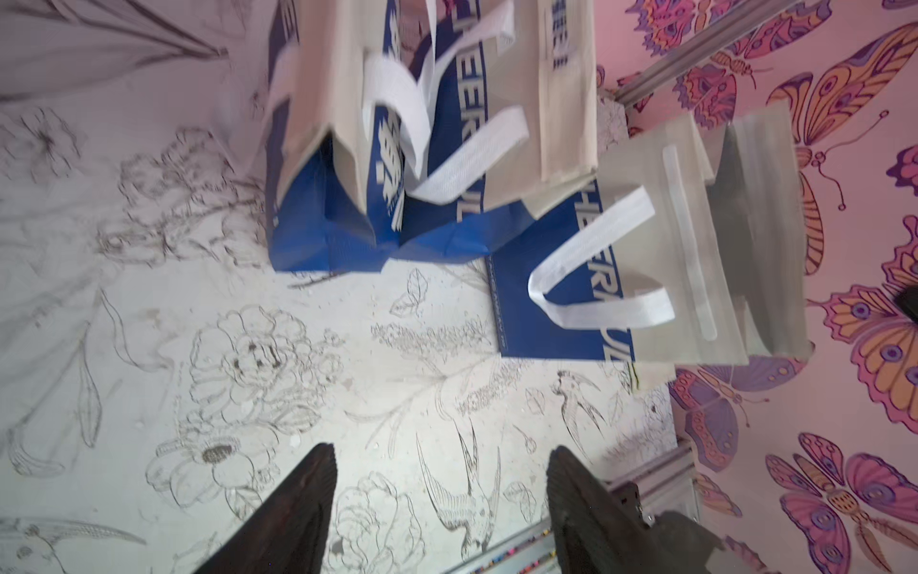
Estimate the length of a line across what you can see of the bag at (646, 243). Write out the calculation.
Real span ≈ 19.7 cm
Endpoints: (638, 137), (655, 362)
Apparent span = √((655 - 638)² + (362 - 137)²) = 226 px
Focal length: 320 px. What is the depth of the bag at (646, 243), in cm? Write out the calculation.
Distance from the camera = focal length × real span / apparent span = 320 × 19.7 / 226 = 27.9 cm
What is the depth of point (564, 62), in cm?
21.7
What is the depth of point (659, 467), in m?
0.607
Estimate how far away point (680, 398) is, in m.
0.687
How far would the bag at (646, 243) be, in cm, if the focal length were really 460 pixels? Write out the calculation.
Distance from the camera = focal length × real span / apparent span = 460 × 19.7 / 226 = 40.1 cm
